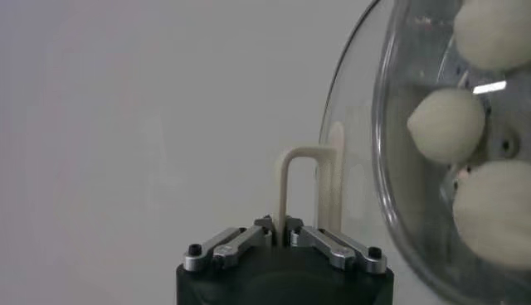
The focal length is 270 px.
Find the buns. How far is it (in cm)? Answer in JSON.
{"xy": [447, 124], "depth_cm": 24.5}
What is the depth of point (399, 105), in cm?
30.6
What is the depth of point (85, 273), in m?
0.55
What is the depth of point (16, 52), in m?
0.55
